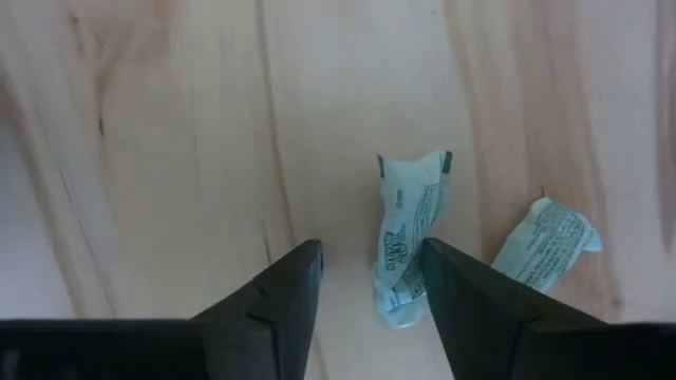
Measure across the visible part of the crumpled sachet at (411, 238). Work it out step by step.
Physical span ≈ 5.3 cm
Endpoints: (408, 326), (414, 159)
Span in pixels = √((414 - 408)² + (326 - 159)²) = 167 px
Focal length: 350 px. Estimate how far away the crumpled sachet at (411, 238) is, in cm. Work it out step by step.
Depth = focal length · physical span / span in pixels = 350 · 5.3 / 167 = 11.1 cm
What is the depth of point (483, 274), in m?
0.078
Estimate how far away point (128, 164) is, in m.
0.097
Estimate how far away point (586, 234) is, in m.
0.107
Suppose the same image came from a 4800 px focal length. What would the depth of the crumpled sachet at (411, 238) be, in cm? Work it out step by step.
Depth = focal length · physical span / span in pixels = 4800 · 5.3 / 167 = 152.3 cm
